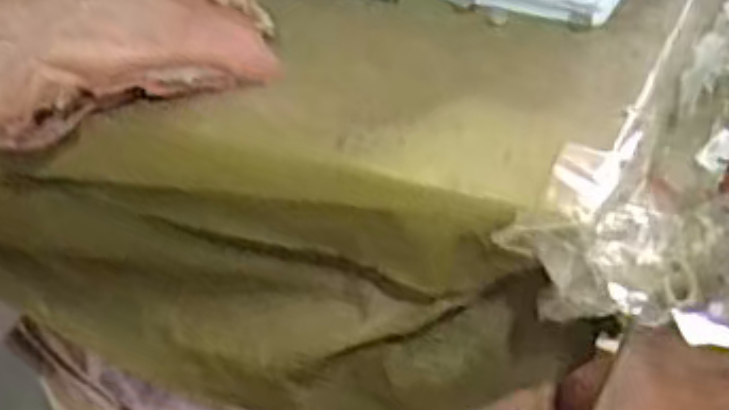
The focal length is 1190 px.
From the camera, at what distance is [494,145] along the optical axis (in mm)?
508

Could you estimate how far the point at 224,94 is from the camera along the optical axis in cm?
54.0

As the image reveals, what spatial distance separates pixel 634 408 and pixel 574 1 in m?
0.229

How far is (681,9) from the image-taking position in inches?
23.15

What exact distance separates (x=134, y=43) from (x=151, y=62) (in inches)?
0.64

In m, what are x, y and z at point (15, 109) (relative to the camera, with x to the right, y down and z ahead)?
(-0.146, -0.040, 0.513)

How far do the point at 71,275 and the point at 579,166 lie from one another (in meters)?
0.292

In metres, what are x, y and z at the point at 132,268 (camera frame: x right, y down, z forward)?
(-0.117, 0.033, 0.610)

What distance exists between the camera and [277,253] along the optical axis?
1.783 feet

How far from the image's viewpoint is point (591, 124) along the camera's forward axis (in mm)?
518

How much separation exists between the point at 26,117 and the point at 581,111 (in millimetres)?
239

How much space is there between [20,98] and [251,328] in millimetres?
153

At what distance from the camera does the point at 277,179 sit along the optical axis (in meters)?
0.514

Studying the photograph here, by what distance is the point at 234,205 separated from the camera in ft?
1.731

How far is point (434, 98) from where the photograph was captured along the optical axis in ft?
1.772

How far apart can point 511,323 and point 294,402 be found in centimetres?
12.6

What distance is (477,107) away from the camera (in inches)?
20.99

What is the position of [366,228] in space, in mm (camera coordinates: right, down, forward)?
(1, 10, 506)
